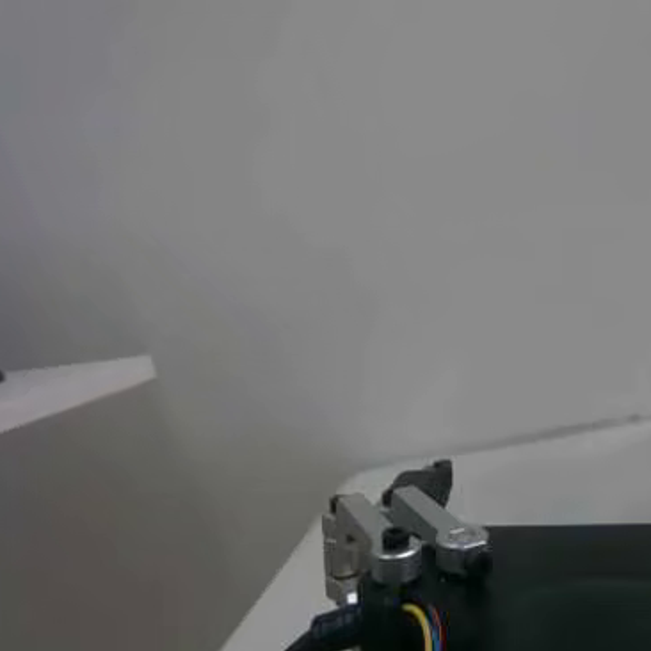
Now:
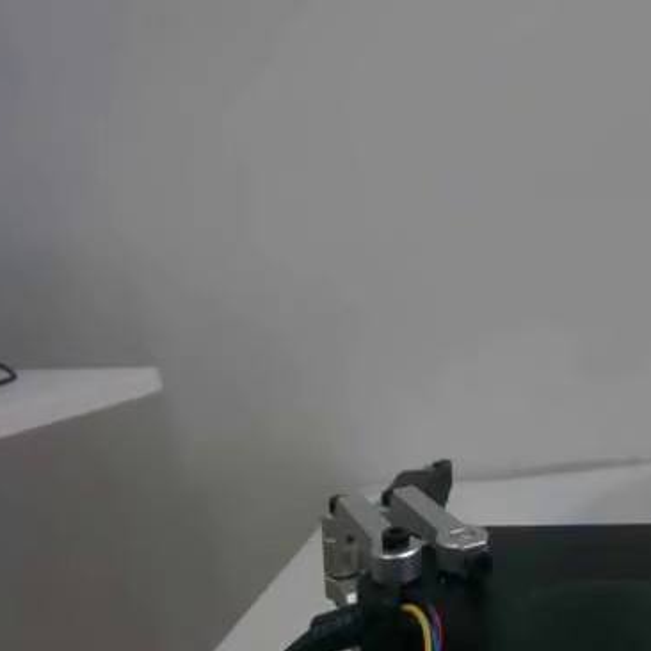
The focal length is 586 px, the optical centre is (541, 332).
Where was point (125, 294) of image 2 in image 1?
[107, 290]
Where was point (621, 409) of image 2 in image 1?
[620, 368]
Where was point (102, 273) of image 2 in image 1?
[81, 270]
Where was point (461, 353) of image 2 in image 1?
[455, 323]
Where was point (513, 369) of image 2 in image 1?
[508, 336]
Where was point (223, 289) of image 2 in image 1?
[207, 277]
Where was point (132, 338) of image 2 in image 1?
[119, 335]
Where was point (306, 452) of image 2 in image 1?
[307, 436]
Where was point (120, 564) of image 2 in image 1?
[129, 563]
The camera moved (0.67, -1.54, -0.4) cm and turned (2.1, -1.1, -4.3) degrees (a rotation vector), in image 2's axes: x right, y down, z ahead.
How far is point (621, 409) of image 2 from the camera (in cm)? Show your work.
In image 1: (620, 368)
Lens distortion: small
Corrected for the turn = (620, 368) rotated by (-2.1, 1.1, 4.3) degrees = (628, 396)
Shift in y = 396 - 409 = -13 px
Pixels from centre = 396 - 332 = 64 px
Depth = (focal length * move down - pixels from centre * move ahead) / shift = (586 * (-1.54) - 64 * (-0.4)) / (-13) = (-902.44 - (-25.6)) / (-13) = -876.84 / (-13) = 67.4 cm
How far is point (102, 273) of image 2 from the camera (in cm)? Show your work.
In image 1: (81, 270)
Lens distortion: small
Corrected for the turn = (81, 270) rotated by (-2.1, 1.1, 4.3) degrees = (106, 259)
Shift in y = 259 - 273 = -14 px
Pixels from centre = 259 - 332 = -73 px
Depth = (focal length * move down - pixels from centre * move ahead) / shift = (586 * (-1.54) - (-73) * (-0.4)) / (-14) = (-902.44 - 29.2) / (-14) = -931.64 / (-14) = 66.5 cm
